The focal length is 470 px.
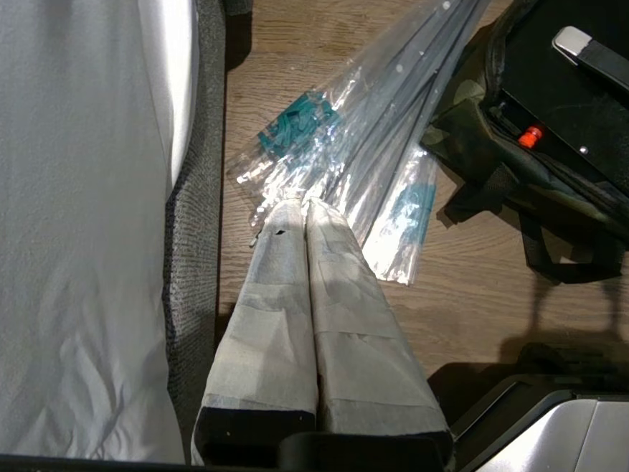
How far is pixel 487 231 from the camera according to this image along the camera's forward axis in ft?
2.214

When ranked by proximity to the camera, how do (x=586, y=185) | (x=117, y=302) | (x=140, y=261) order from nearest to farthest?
1. (x=117, y=302)
2. (x=140, y=261)
3. (x=586, y=185)

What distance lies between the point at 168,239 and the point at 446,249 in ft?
1.482

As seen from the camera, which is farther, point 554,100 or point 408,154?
point 408,154

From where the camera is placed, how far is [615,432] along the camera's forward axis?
40.3 cm

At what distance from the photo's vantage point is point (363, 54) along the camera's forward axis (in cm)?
64.8

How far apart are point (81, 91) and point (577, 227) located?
1.890ft

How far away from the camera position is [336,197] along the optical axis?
62.0 cm

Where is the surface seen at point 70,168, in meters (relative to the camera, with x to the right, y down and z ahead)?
(-0.085, -0.023, 0.153)

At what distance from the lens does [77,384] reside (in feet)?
0.531

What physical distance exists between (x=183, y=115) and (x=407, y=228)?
0.426 m

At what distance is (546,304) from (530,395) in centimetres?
28.7

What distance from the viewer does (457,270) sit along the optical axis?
2.195 ft

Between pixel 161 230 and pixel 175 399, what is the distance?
0.131m

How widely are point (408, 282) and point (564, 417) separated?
27.8cm

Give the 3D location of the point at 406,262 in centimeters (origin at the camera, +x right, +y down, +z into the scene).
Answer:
(12.0, 3.6, 65.2)

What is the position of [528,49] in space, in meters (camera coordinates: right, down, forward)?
(0.227, -0.200, 0.529)

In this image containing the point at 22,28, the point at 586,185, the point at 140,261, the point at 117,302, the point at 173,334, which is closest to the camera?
the point at 22,28

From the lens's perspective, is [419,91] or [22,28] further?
[419,91]

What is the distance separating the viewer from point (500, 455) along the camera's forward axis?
401 mm

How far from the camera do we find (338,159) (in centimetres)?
61.4

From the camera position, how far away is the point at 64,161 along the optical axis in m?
0.148
